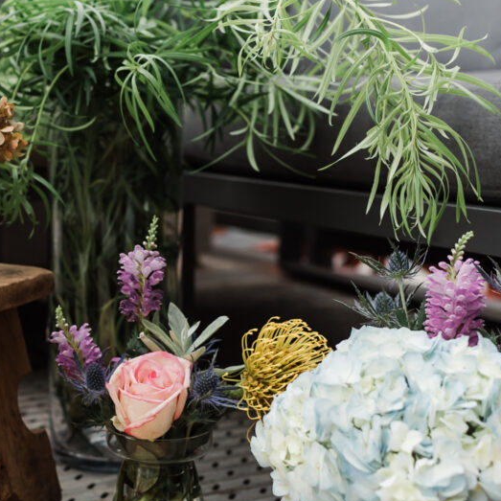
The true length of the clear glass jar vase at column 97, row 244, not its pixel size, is 34 cm.
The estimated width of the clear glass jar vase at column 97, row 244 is 12 cm.
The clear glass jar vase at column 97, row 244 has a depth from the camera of 137 cm.
